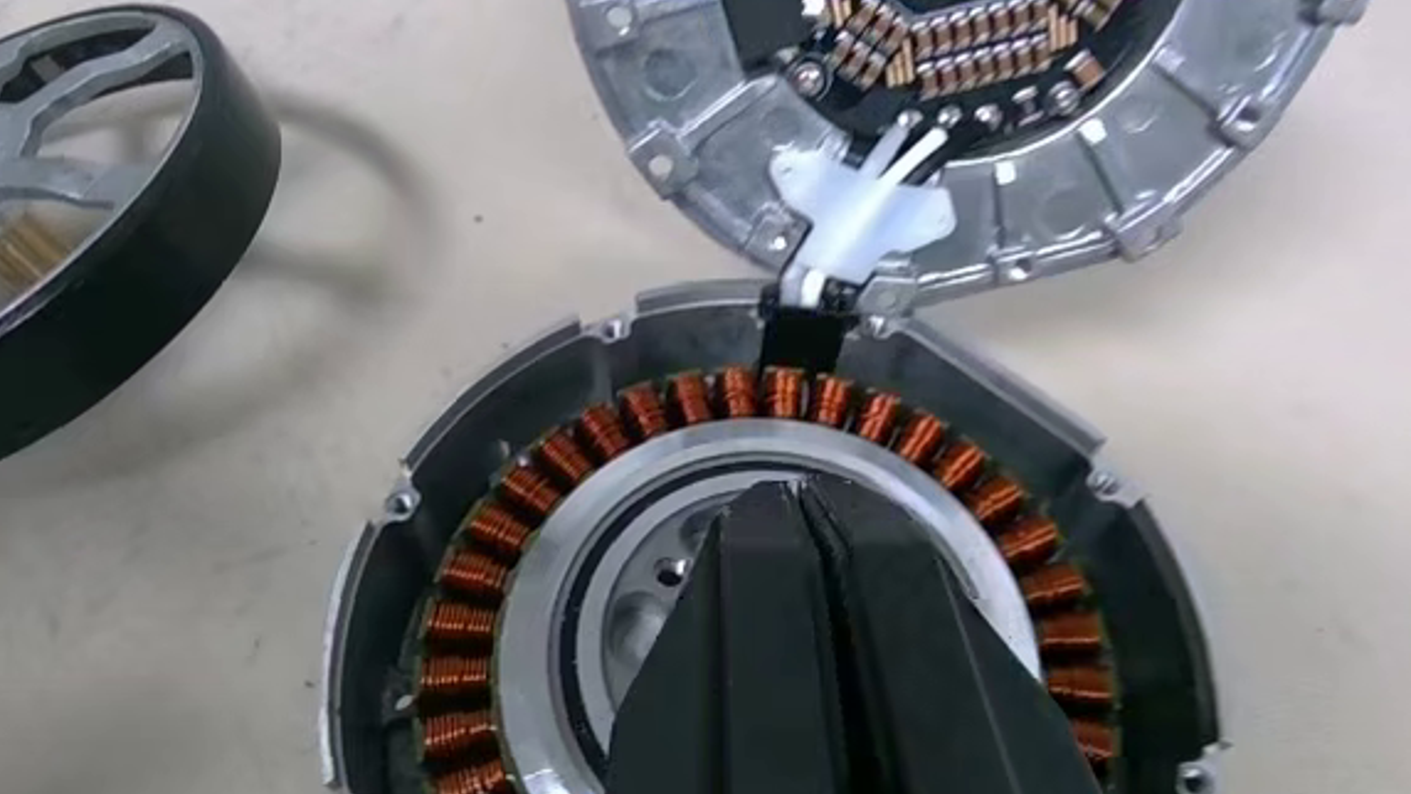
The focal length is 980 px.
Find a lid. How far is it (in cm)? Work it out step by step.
Position in the image: (931, 55)
Edge pixels: (588, 61), (1313, 61)
Span in the image = 1313 − 588 = 725 px
Physical span ≈ 8.4 cm
Depth = focal length × physical span ÷ span in the image = 980 × 8.4 ÷ 725 = 11.4 cm
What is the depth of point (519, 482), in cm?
11.4
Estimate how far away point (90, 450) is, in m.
0.137
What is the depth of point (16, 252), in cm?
12.0
